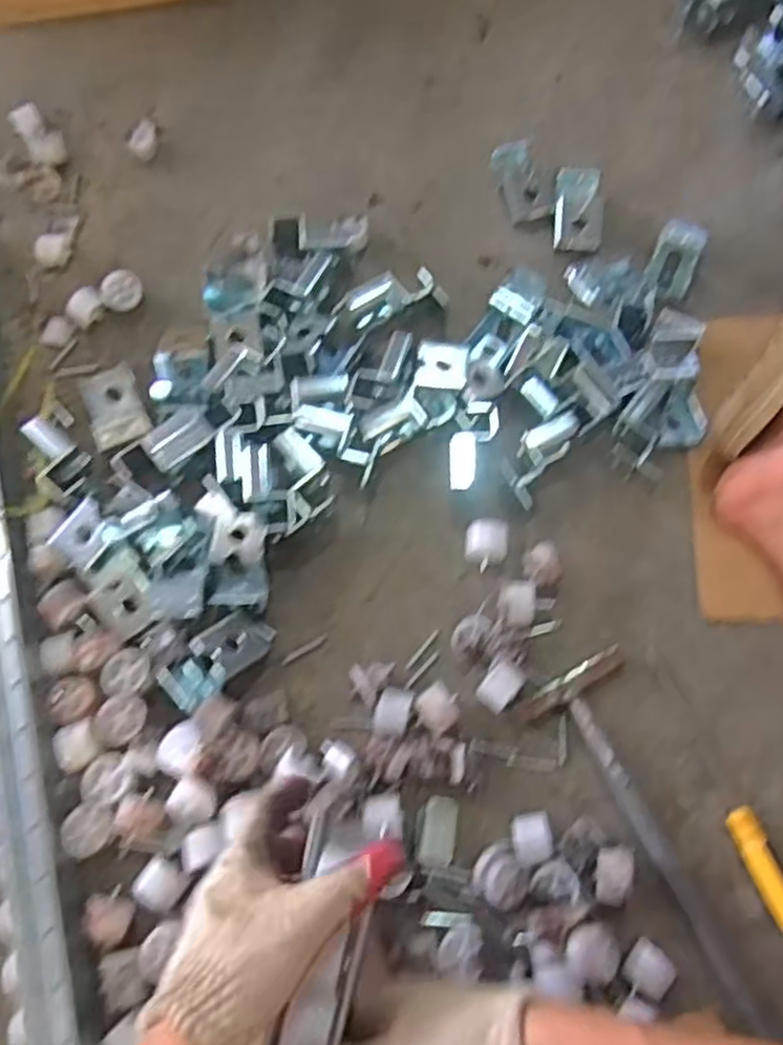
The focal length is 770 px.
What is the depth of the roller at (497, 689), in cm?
63.0
